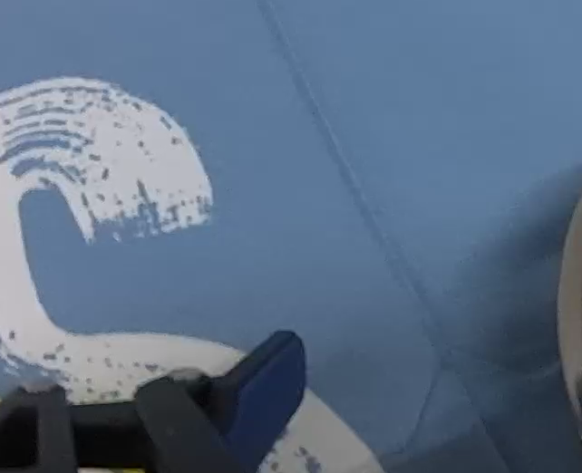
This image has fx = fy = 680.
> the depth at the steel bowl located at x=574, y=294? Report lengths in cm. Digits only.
13.2
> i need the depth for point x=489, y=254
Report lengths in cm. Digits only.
19.3
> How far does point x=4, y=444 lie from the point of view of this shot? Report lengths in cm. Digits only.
9.1
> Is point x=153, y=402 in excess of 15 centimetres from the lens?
No
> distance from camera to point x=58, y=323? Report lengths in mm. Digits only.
183
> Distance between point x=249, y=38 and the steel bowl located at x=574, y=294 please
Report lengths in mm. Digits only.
142
